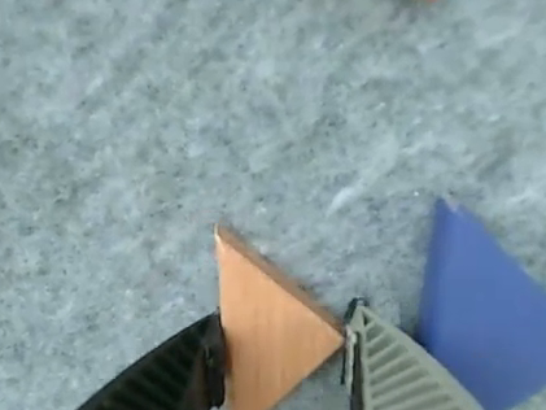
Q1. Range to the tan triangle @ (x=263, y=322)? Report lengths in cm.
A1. around 11.2 cm

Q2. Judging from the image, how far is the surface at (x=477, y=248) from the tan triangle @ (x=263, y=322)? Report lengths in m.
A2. around 0.042 m

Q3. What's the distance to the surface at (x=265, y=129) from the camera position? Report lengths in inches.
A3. around 4.2 in

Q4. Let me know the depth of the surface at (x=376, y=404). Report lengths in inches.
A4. around 3.7 in

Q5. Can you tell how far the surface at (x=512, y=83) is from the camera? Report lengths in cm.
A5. around 10.4 cm

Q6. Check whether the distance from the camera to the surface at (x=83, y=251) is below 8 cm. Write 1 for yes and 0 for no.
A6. 0

